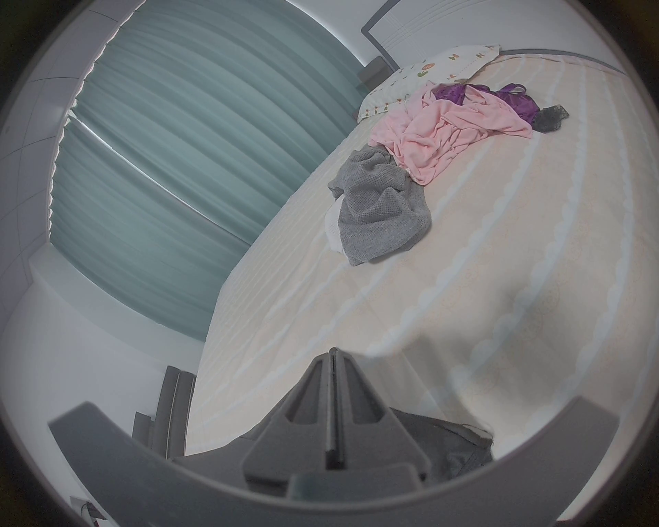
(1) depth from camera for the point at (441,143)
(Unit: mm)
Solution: 228 millimetres
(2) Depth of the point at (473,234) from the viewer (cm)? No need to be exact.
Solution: 16 centimetres
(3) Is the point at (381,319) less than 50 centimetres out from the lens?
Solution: yes
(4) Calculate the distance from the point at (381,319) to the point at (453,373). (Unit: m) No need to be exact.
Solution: 0.10 metres
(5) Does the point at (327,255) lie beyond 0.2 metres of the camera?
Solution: yes
